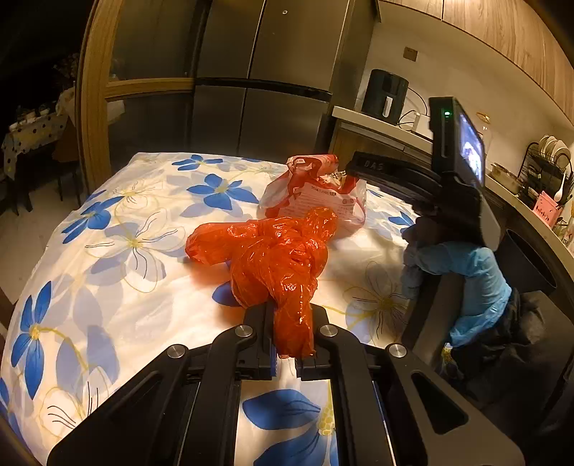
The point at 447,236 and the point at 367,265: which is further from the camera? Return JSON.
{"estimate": "point at 367,265"}
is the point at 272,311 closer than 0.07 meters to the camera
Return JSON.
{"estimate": false}
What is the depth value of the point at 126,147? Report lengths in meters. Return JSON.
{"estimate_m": 0.831}
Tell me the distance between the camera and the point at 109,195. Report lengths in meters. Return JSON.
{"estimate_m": 0.244}
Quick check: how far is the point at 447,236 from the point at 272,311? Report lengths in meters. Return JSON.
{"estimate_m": 0.136}
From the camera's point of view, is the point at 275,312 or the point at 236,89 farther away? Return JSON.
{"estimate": "point at 236,89"}
